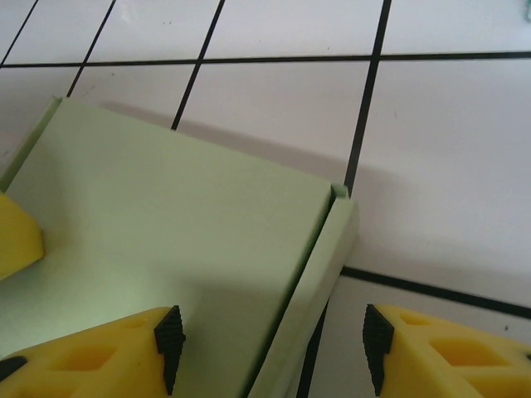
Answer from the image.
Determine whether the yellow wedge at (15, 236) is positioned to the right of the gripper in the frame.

No

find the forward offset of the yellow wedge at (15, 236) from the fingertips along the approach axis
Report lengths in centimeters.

3.0 cm.

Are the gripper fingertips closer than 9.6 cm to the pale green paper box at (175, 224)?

Yes

